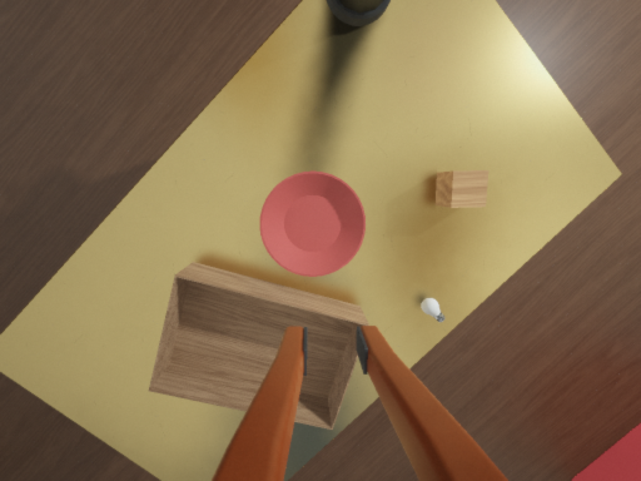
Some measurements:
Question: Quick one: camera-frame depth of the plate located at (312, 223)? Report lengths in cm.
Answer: I'd say 43.5 cm.

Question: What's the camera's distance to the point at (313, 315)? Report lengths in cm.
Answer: It's roughly 46.3 cm from the lens.

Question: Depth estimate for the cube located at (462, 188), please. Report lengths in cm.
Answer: Roughly 39.5 cm from the viewpoint.

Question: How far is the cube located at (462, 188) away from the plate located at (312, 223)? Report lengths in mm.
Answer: Around 210 mm, point to point.

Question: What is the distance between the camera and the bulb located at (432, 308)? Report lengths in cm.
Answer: It's roughly 44.9 cm from the lens.

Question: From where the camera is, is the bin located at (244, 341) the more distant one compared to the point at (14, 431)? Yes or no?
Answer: No.

